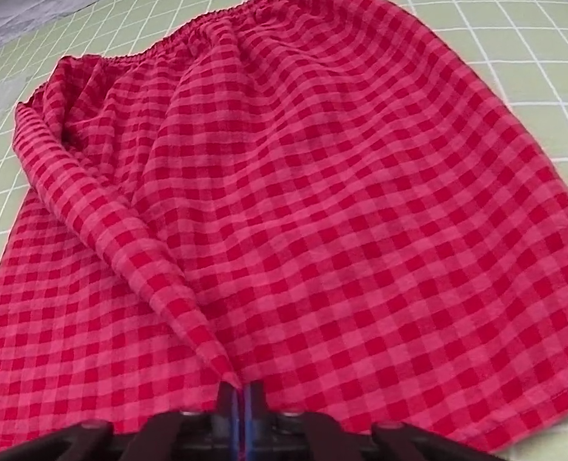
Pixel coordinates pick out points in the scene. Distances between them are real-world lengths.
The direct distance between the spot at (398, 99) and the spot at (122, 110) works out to 8in.
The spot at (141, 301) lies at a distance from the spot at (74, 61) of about 9in.
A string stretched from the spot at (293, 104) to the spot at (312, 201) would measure 3in.
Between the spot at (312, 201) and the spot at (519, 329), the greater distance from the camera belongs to the spot at (312, 201).
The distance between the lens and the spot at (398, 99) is 10in.
